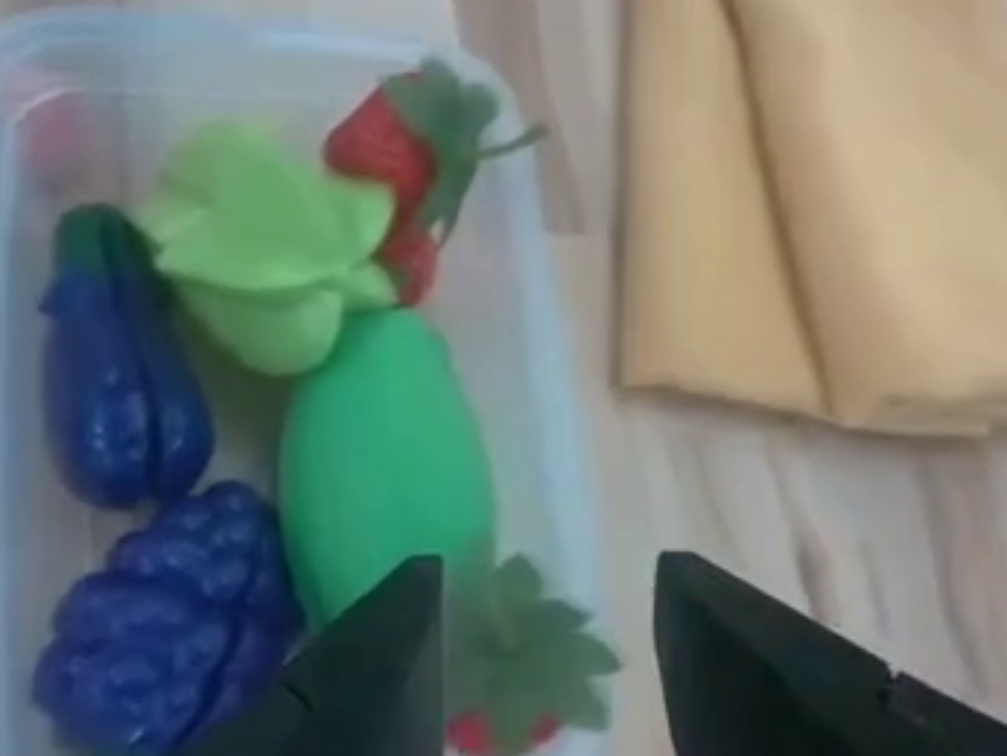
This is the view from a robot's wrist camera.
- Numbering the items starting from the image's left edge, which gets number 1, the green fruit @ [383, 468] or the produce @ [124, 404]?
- The produce.
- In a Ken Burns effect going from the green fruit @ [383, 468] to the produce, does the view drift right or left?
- Left.
